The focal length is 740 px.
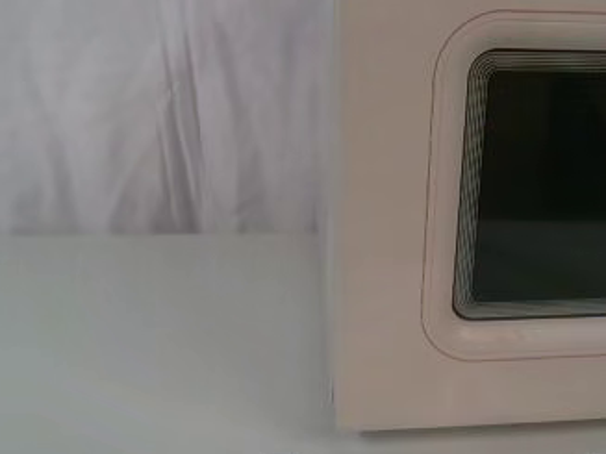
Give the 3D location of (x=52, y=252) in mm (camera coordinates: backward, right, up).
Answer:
(-612, -197, -21)

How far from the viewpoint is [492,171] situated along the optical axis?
31.2 centimetres

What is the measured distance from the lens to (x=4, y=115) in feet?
2.222

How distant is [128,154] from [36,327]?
224mm

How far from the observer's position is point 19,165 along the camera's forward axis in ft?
2.276

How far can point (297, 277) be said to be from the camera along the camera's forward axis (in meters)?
0.561

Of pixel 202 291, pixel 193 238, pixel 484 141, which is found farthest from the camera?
pixel 193 238

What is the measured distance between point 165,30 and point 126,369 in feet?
1.044

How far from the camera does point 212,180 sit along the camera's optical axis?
2.270 ft

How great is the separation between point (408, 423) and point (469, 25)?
0.194m

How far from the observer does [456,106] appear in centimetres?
29.6

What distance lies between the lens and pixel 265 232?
2.314 ft

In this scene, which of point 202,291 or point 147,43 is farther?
point 147,43

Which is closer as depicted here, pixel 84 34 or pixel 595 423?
pixel 595 423

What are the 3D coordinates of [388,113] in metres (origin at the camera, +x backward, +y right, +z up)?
(-0.295, 0.035, 0.046)

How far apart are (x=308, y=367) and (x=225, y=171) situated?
28.8 centimetres

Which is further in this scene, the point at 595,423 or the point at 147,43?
the point at 147,43

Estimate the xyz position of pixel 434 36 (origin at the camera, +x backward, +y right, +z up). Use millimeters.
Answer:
(-284, 52, 75)

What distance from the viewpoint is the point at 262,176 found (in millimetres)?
689

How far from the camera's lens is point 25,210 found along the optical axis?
70.9 centimetres

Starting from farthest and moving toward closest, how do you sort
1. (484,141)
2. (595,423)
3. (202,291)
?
(202,291)
(595,423)
(484,141)

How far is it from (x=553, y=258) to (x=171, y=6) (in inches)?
16.98

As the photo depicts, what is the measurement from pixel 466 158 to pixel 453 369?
0.106 metres
